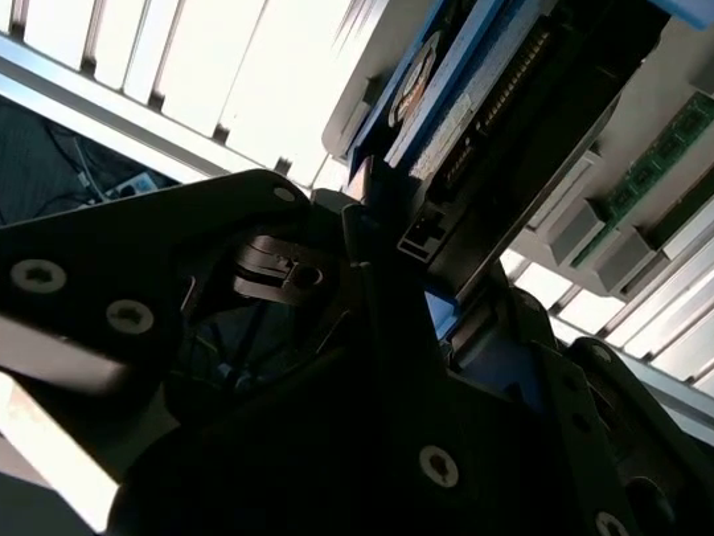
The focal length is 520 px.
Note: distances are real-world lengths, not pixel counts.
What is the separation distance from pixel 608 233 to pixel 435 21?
0.161 meters

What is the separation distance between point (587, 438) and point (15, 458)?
0.085m

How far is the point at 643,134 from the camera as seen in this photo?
26.7 cm

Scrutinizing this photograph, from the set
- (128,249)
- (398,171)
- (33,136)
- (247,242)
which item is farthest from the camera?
(33,136)

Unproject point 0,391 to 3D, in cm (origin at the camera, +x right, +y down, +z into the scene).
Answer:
(-4.5, 1.6, 6.7)

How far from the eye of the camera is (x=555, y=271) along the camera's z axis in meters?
0.320

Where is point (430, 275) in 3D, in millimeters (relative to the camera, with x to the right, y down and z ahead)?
(18, 2, 126)

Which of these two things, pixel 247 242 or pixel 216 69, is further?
pixel 216 69

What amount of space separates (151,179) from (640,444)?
1.344m

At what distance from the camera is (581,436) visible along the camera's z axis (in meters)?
0.082

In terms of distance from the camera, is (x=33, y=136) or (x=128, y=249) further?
(x=33, y=136)

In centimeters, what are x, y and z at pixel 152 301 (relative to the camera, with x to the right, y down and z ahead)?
(-2.8, 0.5, 7.3)

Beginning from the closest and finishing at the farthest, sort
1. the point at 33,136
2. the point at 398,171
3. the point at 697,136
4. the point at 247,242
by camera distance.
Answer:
the point at 247,242
the point at 398,171
the point at 697,136
the point at 33,136

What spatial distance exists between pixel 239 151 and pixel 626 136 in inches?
8.45

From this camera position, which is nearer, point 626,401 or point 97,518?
point 97,518

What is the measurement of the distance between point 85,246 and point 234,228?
27 mm

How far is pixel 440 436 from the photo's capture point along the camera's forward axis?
0.233 ft

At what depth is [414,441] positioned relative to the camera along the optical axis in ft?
0.223

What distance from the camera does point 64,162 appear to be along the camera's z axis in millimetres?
1301

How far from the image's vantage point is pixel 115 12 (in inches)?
10.72

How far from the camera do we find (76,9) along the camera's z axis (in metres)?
0.273

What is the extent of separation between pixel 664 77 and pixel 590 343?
0.195 m

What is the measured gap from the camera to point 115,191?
1318 millimetres
